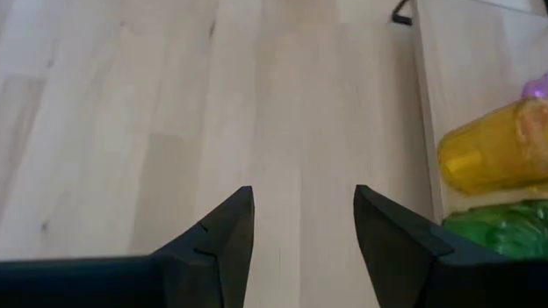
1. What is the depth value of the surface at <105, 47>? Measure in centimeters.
Close to 27 centimeters.
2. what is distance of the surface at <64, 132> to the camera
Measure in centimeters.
Looks like 24 centimeters.
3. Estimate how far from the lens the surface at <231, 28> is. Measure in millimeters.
308 millimeters.
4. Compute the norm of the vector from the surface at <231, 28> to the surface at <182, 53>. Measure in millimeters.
~61 millimeters
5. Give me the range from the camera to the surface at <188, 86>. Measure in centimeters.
I'd say 28 centimeters.
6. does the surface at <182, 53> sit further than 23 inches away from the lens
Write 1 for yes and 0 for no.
0
